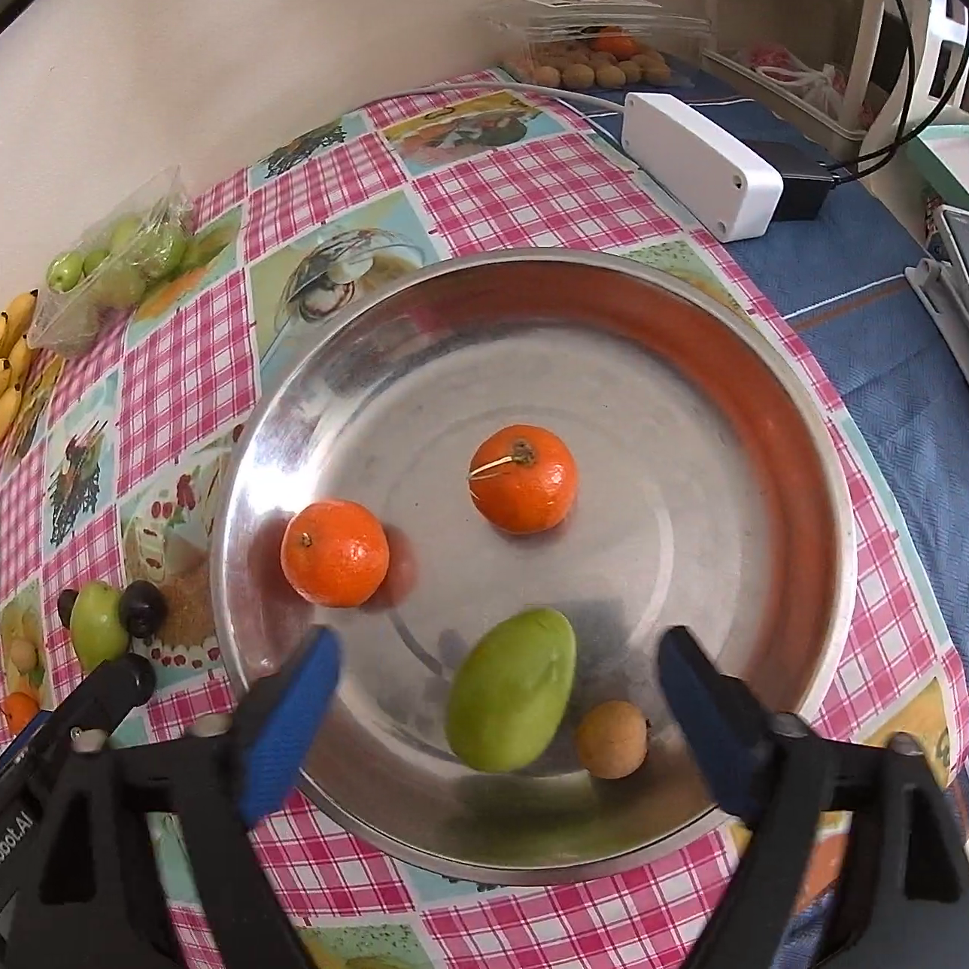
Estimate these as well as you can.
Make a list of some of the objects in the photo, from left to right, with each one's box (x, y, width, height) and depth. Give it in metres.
- round metal tray: [212, 250, 643, 635], 0.159 m
- green mango: [445, 608, 131, 165], 0.117 m
- brown longan fruit: [574, 700, 74, 79], 0.126 m
- white power adapter: [621, 93, 162, 149], 0.164 m

